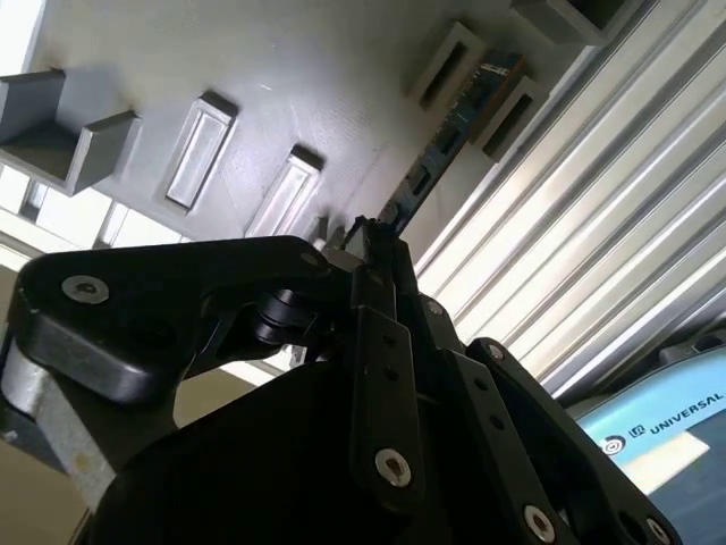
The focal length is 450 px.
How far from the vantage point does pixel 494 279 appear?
267 mm

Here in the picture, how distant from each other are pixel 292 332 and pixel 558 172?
0.616 feet

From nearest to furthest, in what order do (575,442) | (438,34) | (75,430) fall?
(75,430)
(575,442)
(438,34)

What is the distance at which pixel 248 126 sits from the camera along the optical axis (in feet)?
0.705

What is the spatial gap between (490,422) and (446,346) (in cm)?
2.6

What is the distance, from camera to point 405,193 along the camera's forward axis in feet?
0.529

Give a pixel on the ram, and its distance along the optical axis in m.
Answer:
(475, 105), 0.141 m

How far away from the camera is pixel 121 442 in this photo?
0.062m

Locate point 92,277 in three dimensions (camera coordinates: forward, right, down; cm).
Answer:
(7.4, -4.5, 0.1)

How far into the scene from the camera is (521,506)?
6.4 centimetres

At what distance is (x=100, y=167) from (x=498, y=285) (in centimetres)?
22.0

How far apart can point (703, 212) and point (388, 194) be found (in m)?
0.178

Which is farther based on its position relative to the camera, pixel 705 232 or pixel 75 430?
pixel 705 232

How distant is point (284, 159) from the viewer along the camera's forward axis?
0.223 meters

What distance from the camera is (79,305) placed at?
6.8 cm

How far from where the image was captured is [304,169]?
216 mm

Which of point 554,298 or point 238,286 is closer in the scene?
point 238,286

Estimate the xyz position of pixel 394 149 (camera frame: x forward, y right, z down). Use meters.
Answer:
(0.222, 0.016, -0.060)
